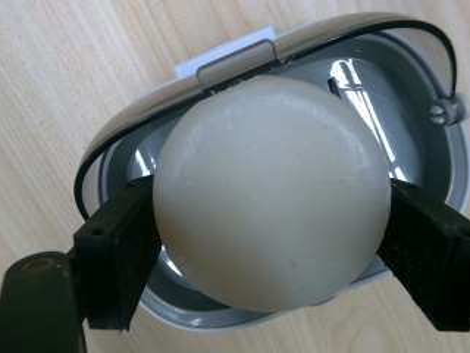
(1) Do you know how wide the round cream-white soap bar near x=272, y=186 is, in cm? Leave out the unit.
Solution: 6.0
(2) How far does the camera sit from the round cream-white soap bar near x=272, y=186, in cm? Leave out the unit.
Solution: 7.7
